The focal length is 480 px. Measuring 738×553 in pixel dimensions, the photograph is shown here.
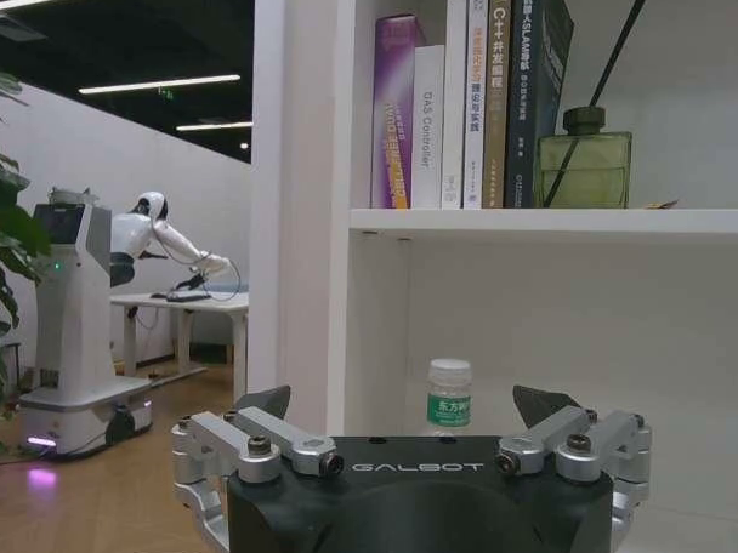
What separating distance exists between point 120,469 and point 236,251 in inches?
128.85

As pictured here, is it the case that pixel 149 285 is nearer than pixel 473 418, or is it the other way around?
pixel 473 418

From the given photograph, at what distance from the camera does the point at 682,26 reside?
550 millimetres

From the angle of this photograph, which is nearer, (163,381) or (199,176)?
(163,381)

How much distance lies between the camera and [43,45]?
19.152 feet

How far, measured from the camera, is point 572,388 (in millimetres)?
598

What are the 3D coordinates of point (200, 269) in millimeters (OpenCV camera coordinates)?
(-1006, -40, 2853)

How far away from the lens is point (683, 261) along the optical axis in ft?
1.818

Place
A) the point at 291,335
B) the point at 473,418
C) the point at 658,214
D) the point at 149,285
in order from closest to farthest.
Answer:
the point at 658,214 → the point at 473,418 → the point at 291,335 → the point at 149,285

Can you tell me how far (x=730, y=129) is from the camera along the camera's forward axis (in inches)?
21.16

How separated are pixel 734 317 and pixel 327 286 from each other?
0.520 m

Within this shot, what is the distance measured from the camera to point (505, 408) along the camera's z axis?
626mm

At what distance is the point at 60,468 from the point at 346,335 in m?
2.425

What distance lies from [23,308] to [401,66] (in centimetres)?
358.1

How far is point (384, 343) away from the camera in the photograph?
560 mm

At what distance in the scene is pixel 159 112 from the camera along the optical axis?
6119mm

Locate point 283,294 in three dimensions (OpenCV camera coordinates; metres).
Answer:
(-0.132, 0.027, 0.734)
